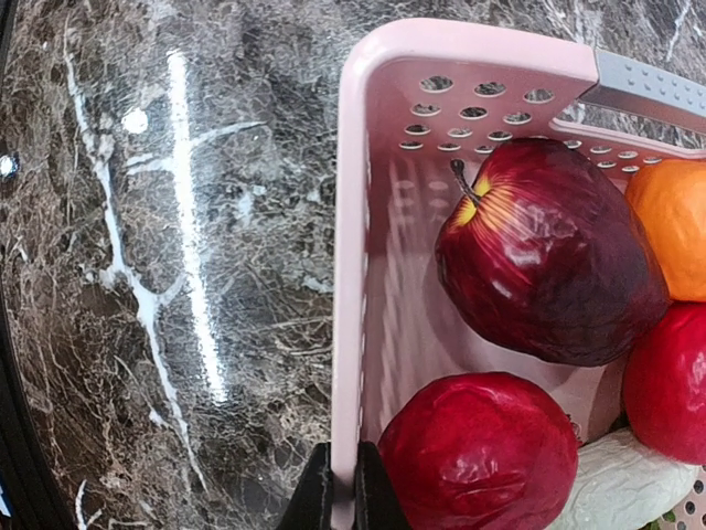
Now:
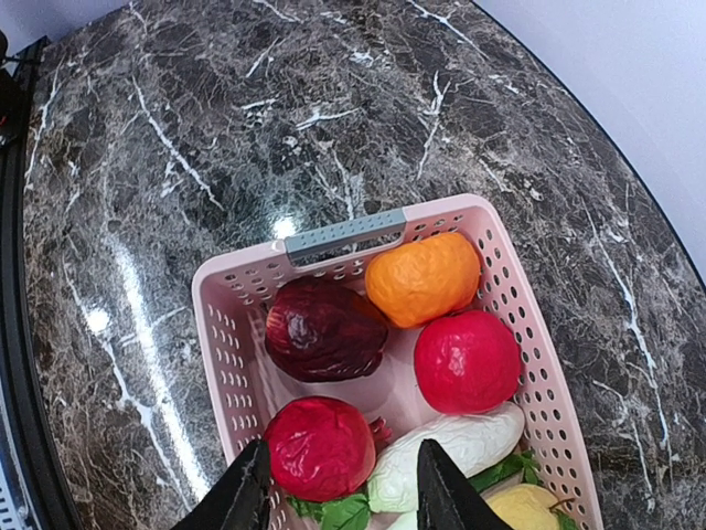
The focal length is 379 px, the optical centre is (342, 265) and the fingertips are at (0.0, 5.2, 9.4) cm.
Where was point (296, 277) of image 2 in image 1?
[539, 136]
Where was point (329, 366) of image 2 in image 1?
[572, 344]
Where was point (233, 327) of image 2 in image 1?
[369, 181]
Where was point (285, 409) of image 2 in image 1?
[449, 389]
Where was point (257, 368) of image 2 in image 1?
[384, 271]
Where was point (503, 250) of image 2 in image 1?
out of view
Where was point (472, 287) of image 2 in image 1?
out of view
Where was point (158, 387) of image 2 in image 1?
[178, 261]
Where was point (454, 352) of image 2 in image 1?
out of view
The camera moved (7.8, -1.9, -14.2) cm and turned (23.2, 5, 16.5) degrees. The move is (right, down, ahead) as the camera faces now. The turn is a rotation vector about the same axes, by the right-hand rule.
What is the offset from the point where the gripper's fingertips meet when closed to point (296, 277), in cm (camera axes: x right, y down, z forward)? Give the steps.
Match in image 1: (539, 136)
Lens distortion: noticeable, but triangulation still works here
Without the rotation = (539, 136) rotated by (-23.2, -5, -16.5) degrees = (468, 254)
Shift in x = 468 - 296 = 172 px
Pixels from centre = 468 - 342 = 126 px
Depth = (focal length * move right - pixels from centre * move ahead) / shift = (379 * 7.8 - 126 * (-14.2)) / 172 = (2956.2 - (-1789.2)) / 172 = 4745.4 / 172 = 27.6 cm
Right of the camera = (x - centre x) * depth / focal length = (296 - 342) * 27.6 / 379 = -3.3 cm
Down from the camera = (y - centre y) * depth / focal length = (277 - 265) * 27.6 / 379 = 0.9 cm
From the fingertips = (right, down, depth) - fingertips = (-3.3, 0.9, 27.6) - (0.0, 5.2, 9.4) = (-3.3, -4.3, 18.2) cm
Between the fingers? no
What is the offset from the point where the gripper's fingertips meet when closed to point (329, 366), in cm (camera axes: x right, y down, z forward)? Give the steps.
Match in image 1: (572, 344)
Lens distortion: noticeable, but triangulation still works here
Without the rotation = (572, 344) rotated by (-23.2, -5, -16.5) degrees = (594, 440)
Shift in x = 594 - 329 = 265 px
Pixels from centre = 594 - 342 = 252 px
Depth = (focal length * move right - pixels from centre * move ahead) / shift = (379 * 7.8 - 252 * (-14.2)) / 265 = (2956.2 - (-3578.4)) / 265 = 6534.6 / 265 = 24.7 cm
Right of the camera = (x - centre x) * depth / focal length = (329 - 342) * 24.7 / 379 = -0.8 cm
Down from the camera = (y - centre y) * depth / focal length = (366 - 265) * 24.7 / 379 = 6.6 cm
From the fingertips = (right, down, depth) - fingertips = (-0.8, 6.6, 24.7) - (0.0, 5.2, 9.4) = (-0.8, 1.4, 15.3) cm
Between the fingers? no
